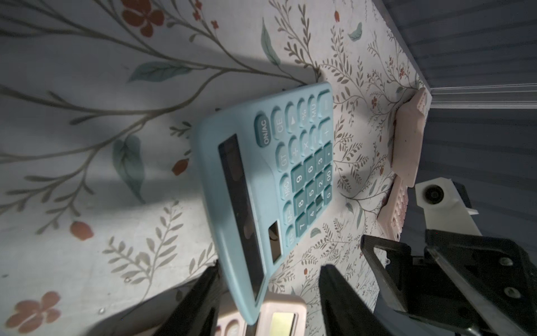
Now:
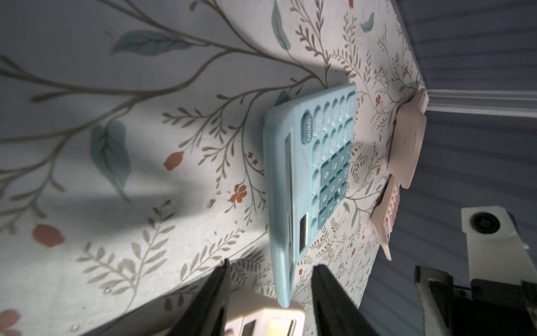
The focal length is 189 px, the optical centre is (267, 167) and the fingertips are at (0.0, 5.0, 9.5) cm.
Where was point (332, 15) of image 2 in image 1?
[319, 30]
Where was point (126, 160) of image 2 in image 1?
[141, 168]
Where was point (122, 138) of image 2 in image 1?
[138, 149]
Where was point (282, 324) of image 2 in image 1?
[286, 317]
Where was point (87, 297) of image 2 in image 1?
[111, 285]
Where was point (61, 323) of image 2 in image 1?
[91, 306]
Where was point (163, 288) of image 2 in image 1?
[174, 280]
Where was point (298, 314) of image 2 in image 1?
[300, 308]
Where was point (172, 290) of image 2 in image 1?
[182, 282]
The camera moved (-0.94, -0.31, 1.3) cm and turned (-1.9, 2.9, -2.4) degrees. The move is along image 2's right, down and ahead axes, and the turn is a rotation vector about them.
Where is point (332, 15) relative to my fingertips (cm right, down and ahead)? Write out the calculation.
In image 1: (319, 30)
Lens distortion: small
Without the rotation = (319, 30) rotated by (1.9, -2.9, 2.4) degrees = (316, 24)
Disparity in x = 316 - 332 = -16 px
Pixels from centre = 316 - 267 = 49 px
Depth = (focal length * move right - pixels from centre * move ahead) / disparity = (189 * (-0.94) - 49 * 1.3) / (-16) = (-177.66 - 63.7) / (-16) = -241.36 / (-16) = 15.1 cm
Right of the camera ~ 5.2 cm
Down from the camera ~ -11.4 cm
Offset = (right, down, depth) - fingertips = (5.2, -11.4, 15.1) - (0.0, 5.0, 9.5) = (5.2, -16.4, 5.6) cm
Between the fingers? no
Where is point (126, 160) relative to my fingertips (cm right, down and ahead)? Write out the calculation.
In image 1: (141, 168)
Lens distortion: small
Without the rotation = (141, 168) rotated by (1.9, -2.9, 2.4) degrees = (127, 156)
Disparity in y = 156 - 160 = -4 px, too small to triangulate
Depth ~ 7.9 cm
Right of the camera = (x - centre x) * depth / focal length = (126 - 267) * 7.9 / 189 = -5.9 cm
Down from the camera = (y - centre y) * depth / focal length = (160 - 167) * 7.9 / 189 = -0.3 cm
Offset = (right, down, depth) - fingertips = (-5.9, -0.3, 7.9) - (0.0, 5.0, 9.5) = (-5.9, -5.3, -1.6) cm
Between the fingers? no
